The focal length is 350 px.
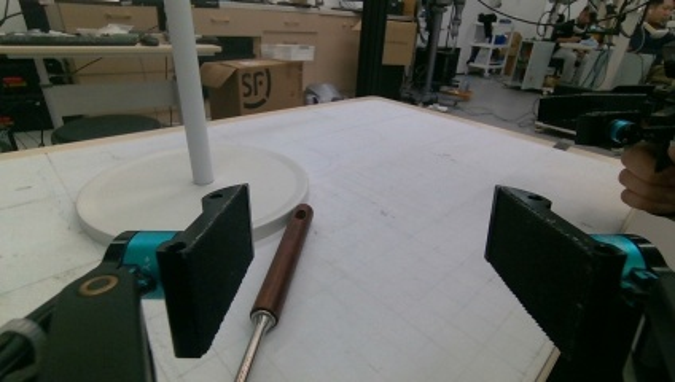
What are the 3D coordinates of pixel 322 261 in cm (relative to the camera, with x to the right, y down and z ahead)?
(-1.2, 5.4, 26.3)

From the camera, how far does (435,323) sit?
215mm

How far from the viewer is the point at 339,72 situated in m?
3.32

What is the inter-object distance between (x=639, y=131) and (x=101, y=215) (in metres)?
0.42

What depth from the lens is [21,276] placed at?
0.23 m

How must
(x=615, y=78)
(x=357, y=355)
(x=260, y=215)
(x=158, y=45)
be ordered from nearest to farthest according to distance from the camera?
(x=357, y=355) < (x=260, y=215) < (x=158, y=45) < (x=615, y=78)

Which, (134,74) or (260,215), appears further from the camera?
(134,74)

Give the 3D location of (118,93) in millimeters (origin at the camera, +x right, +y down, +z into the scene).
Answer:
(-1191, -533, 1864)

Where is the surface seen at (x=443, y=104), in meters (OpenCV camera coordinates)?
(1.066, -0.877, 3.483)

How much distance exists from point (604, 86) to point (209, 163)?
349.6 cm

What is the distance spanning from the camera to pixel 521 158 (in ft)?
1.66

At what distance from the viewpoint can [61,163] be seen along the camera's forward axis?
0.39m

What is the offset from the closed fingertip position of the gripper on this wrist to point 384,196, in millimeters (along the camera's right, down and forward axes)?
(40, -2, 253)

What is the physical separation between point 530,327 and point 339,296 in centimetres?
12.3

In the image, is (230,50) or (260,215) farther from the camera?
(230,50)

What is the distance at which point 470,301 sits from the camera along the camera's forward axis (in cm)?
23.6

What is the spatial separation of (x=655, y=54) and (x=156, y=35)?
355.1 centimetres

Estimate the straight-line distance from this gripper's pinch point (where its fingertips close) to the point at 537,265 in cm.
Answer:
5.1

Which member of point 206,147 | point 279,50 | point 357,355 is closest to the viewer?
point 357,355

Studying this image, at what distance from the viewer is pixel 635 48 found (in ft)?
8.87

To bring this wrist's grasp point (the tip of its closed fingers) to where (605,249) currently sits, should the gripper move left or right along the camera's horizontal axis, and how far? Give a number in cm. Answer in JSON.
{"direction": "right", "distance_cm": 3.9}

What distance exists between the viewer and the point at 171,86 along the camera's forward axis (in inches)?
77.17

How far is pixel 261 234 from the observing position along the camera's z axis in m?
0.28

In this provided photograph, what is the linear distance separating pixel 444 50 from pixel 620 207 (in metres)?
3.99

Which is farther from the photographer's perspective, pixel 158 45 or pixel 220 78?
pixel 220 78

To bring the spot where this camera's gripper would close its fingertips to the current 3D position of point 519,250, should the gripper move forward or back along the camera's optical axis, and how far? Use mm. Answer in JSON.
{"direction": "back", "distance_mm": 28}

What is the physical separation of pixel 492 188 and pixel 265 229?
10.73 inches
